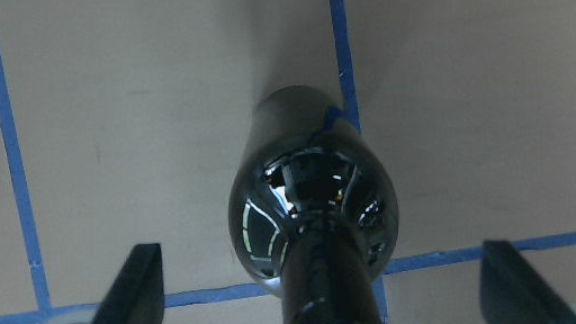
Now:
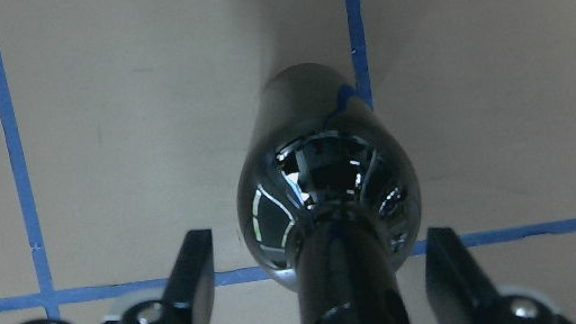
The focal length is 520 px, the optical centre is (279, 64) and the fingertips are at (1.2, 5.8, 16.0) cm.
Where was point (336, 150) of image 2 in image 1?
[320, 165]
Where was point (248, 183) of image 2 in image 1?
[238, 198]
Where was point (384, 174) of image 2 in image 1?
[364, 188]
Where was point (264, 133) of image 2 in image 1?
[253, 150]
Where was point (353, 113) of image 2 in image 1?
[338, 131]
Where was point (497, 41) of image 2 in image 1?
[478, 64]
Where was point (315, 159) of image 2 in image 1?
[300, 173]
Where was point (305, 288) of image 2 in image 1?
[287, 292]
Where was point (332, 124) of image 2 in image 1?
[317, 141]
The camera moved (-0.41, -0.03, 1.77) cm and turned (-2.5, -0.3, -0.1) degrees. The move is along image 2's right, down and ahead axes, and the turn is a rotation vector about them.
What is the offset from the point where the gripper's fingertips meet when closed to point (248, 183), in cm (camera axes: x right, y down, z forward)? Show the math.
Match in image 1: (238, 198)
Lens distortion: small
Without the rotation = (238, 198) rotated by (2.5, 0.3, 0.1) degrees = (241, 174)
Shift in y = 174 - 183 = -9 px, too small to triangulate
Depth ≈ 19.8 cm
Right of the camera = (x - centre x) * depth / focal length = (248 - 279) * 19.8 / 520 = -1.2 cm
Down from the camera = (y - centre y) * depth / focal length = (183 - 64) * 19.8 / 520 = 4.5 cm
From the fingertips = (right, down, depth) - fingertips = (-1.2, 4.5, 19.8) - (1.2, 5.8, 16.0) = (-2.4, -1.3, 3.8) cm
Between the fingers? no
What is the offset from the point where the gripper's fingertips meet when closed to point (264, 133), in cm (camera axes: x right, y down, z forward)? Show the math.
Match in image 1: (253, 150)
Lens distortion: small
Without the rotation = (253, 150) rotated by (2.5, 0.3, 0.1) degrees = (256, 127)
Shift in x = 256 - 264 = -8 px, too small to triangulate
Depth ≈ 21.3 cm
Right of the camera = (x - centre x) * depth / focal length = (264 - 279) * 21.3 / 520 = -0.6 cm
Down from the camera = (y - centre y) * depth / focal length = (133 - 64) * 21.3 / 520 = 2.8 cm
From the fingertips = (right, down, depth) - fingertips = (-0.6, 2.8, 21.3) - (1.2, 5.8, 16.0) = (-1.8, -3.0, 5.3) cm
Between the fingers? no
